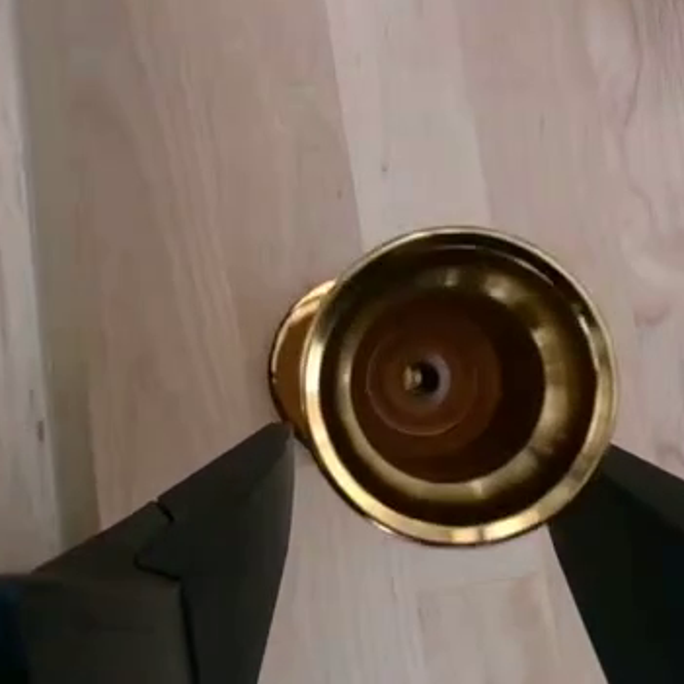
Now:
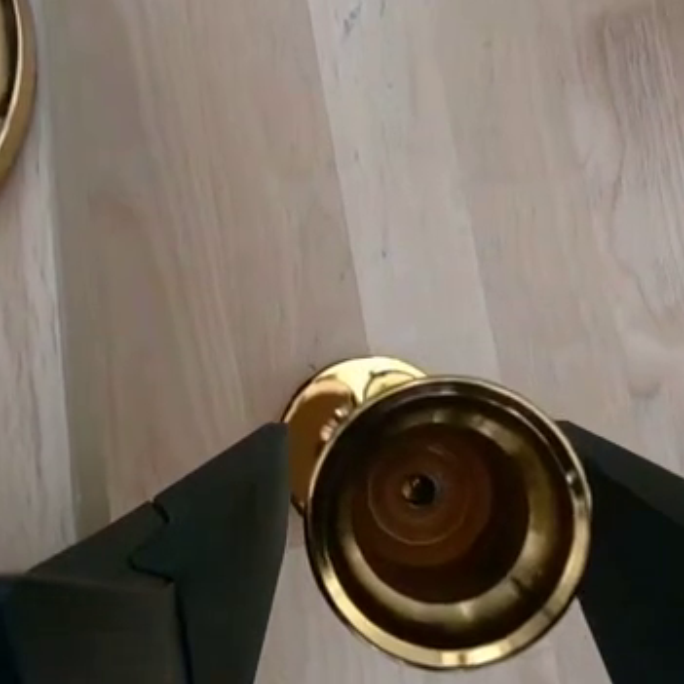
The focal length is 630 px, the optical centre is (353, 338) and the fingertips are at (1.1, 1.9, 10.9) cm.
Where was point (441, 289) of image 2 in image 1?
[443, 207]
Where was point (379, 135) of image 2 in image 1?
[381, 38]
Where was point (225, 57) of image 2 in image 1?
out of view
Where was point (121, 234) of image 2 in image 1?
[105, 139]
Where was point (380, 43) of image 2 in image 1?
out of view
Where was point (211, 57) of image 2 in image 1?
out of view
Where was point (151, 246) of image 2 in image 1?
[136, 153]
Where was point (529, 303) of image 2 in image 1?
[534, 223]
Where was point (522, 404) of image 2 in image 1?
[538, 256]
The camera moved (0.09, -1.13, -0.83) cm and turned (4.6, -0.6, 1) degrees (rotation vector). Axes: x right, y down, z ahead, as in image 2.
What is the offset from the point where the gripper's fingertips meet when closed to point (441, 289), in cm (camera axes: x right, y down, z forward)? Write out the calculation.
Match in image 1: (443, 207)
Lens distortion: small
Corrected for the turn = (443, 207) rotated by (-4.6, 0.6, -1) degrees = (447, 257)
Disparity in y = 257 - 289 = -32 px
Pixels from centre = 257 - 338 = -81 px
Depth = (focal length * move down - pixels from centre * move ahead) / disparity = (630 * (-1.13) - (-81) * (-0.83)) / (-32) = (-711.9 - 67.23) / (-32) = -779.13 / (-32) = 24.3 cm
Right of the camera = (x - centre x) * depth / focal length = (441 - 353) * 24.3 / 630 = 3.4 cm
Down from the camera = (y - centre y) * depth / focal length = (289 - 338) * 24.3 / 630 = -1.9 cm
Offset = (right, down, depth) - fingertips = (3.4, -1.9, 24.3) - (1.1, 1.9, 10.9) = (2.3, -3.8, 13.4) cm
Between the fingers? no
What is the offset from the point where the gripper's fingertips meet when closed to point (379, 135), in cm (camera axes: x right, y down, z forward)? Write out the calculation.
Match in image 1: (381, 38)
Lens distortion: small
Corrected for the turn = (381, 38) rotated by (-4.6, 0.6, -1) degrees = (382, 97)
Disparity in y = 97 - 135 = -38 px
Pixels from centre = 97 - 338 = -241 px
Depth = (focal length * move down - pixels from centre * move ahead) / disparity = (630 * (-1.13) - (-241) * (-0.83)) / (-38) = (-711.9 - 200.03) / (-38) = -911.93 / (-38) = 24.0 cm
Right of the camera = (x - centre x) * depth / focal length = (379 - 353) * 24.0 / 630 = 1.0 cm
Down from the camera = (y - centre y) * depth / focal length = (135 - 338) * 24.0 / 630 = -7.7 cm
Offset = (right, down, depth) - fingertips = (1.0, -7.7, 24.0) - (1.1, 1.9, 10.9) = (-0.1, -9.6, 13.1) cm
Between the fingers? no
